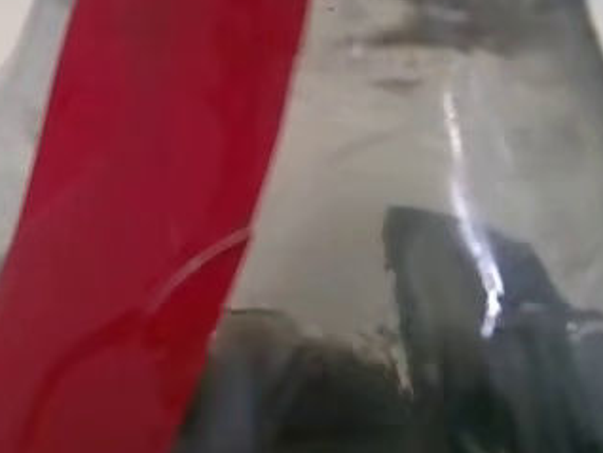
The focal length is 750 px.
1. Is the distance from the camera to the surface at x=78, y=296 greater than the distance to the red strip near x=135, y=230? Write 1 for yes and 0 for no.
0
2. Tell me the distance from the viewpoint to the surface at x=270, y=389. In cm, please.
8.1
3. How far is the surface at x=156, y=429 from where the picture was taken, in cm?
7.6
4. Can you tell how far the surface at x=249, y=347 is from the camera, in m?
0.087
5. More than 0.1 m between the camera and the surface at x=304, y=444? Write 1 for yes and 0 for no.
0
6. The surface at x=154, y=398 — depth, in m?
0.079
